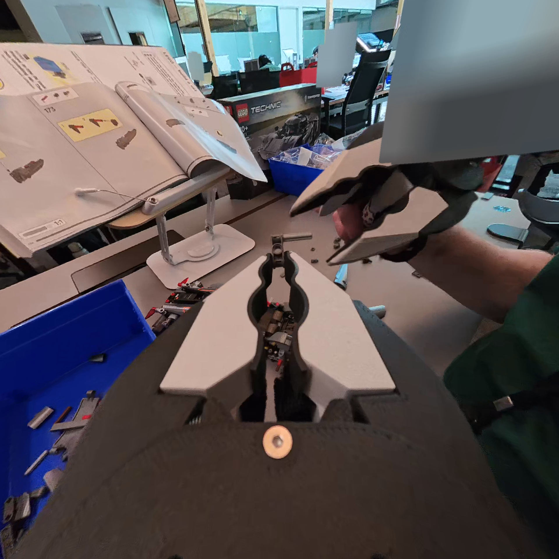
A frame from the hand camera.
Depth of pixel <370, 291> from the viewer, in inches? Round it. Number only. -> 17
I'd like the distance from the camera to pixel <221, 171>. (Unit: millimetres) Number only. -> 475
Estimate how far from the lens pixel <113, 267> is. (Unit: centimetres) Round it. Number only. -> 55
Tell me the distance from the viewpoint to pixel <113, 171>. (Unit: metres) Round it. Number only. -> 0.36
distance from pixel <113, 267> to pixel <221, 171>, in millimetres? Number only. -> 342
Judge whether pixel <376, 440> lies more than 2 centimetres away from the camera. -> yes
